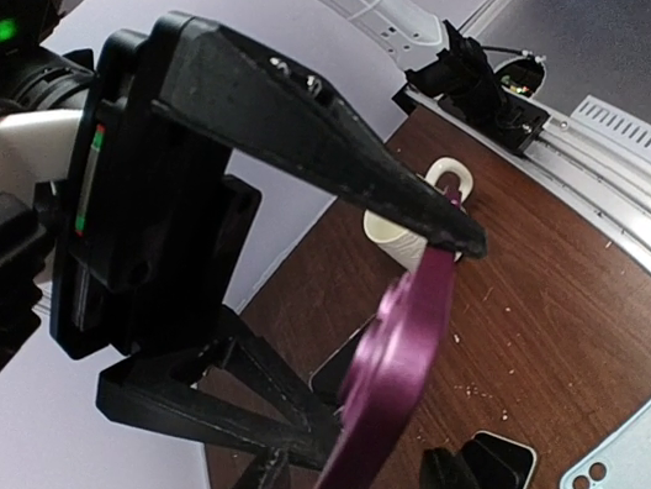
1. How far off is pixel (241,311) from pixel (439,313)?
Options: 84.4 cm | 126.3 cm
84.4 cm
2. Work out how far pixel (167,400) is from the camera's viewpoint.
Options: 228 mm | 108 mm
108 mm
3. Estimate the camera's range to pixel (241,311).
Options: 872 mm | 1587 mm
872 mm
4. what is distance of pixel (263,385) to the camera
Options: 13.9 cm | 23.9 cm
13.9 cm
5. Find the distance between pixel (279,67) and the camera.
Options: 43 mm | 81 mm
81 mm
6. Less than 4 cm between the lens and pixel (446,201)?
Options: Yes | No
No
